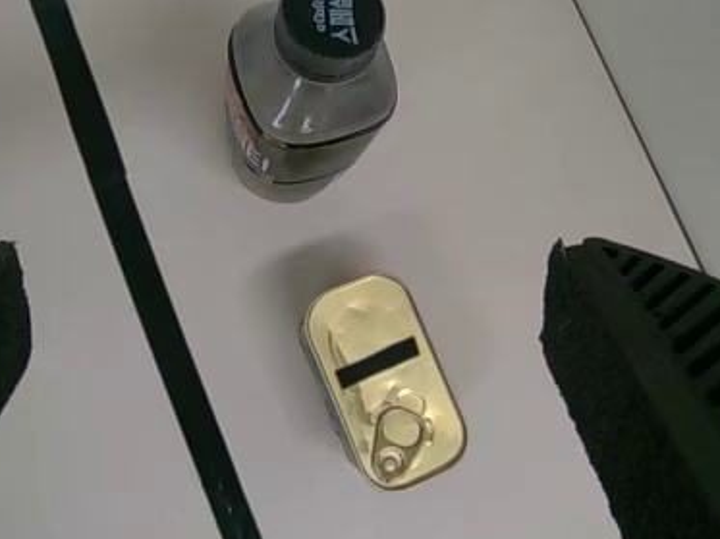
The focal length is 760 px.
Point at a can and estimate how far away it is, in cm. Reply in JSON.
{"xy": [398, 418], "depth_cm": 36.3}
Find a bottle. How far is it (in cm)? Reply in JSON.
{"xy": [311, 78], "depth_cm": 28.5}
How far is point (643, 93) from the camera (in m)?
0.465
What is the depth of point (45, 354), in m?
0.384
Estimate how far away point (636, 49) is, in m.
0.457
